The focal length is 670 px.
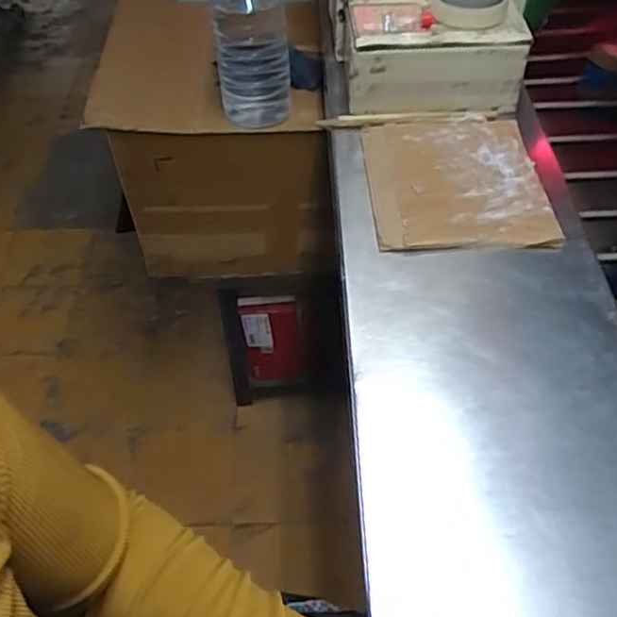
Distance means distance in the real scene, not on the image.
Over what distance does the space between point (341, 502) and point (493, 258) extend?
0.786m

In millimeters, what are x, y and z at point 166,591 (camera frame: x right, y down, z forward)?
(-78, 154, 373)

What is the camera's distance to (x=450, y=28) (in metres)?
0.726

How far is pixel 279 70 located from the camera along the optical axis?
872mm

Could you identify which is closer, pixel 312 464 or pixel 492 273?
pixel 492 273

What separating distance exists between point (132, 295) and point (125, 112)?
852 millimetres

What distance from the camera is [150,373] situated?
152.8cm

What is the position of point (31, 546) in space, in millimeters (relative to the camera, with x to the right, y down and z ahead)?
(-118, 101, 291)

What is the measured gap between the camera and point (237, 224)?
104.3 cm

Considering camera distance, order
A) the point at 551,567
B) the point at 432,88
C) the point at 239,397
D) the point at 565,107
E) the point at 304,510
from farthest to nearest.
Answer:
the point at 239,397 > the point at 304,510 > the point at 565,107 > the point at 432,88 > the point at 551,567

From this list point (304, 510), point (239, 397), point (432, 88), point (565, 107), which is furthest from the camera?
point (239, 397)

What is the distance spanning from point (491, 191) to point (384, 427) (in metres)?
0.288

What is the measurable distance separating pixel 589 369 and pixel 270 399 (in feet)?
3.223

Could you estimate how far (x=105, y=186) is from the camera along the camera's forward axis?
2.012m

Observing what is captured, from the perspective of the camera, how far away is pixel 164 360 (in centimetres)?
154.4

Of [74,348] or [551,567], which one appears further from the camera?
[74,348]

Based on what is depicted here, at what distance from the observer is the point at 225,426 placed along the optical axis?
143.0 cm

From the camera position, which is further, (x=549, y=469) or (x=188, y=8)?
(x=188, y=8)

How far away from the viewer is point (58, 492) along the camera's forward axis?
0.317 meters

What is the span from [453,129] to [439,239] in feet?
0.587

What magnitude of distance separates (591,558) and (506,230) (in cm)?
31.1

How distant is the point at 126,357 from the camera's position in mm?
1558

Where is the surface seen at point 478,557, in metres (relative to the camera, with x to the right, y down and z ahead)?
(0.112, 0.163, 0.444)
